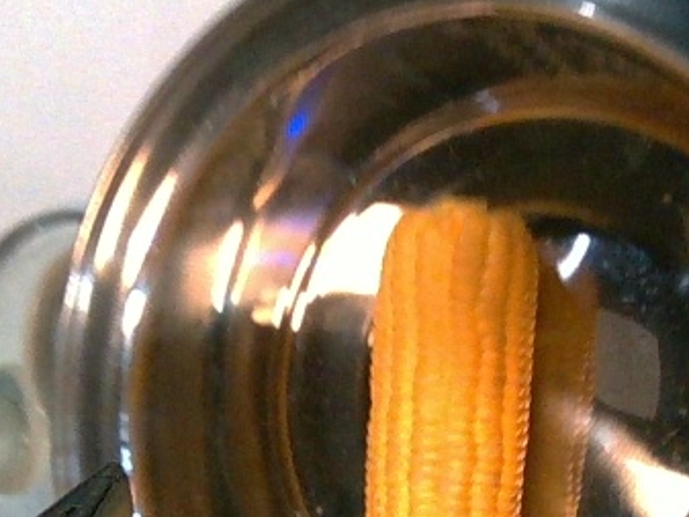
Depth of the point at <610, 213> from the viewer? In centimetres, please. Return JSON. -> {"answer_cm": 25.1}
Please tell me the depth of the point at <238, 287> as seen from the camera. In centimetres, please. Return JSON. -> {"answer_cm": 29.3}
Along the viewing direction, how far away is the point at <461, 86>? In centimetres, please. Return JSON. -> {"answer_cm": 25.0}
Along the viewing direction, how far away is the point at <501, 170>? In centimetres, please. Return JSON. -> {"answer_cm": 26.4}
How far back from the lens is the point at <293, 283>? In centimetres, please. Return JSON. -> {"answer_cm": 30.1}
What is the true 3D distance from the point at <238, 287> to the point at <334, 3>? In centimetres, please. Return JSON. -> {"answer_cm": 10.9}
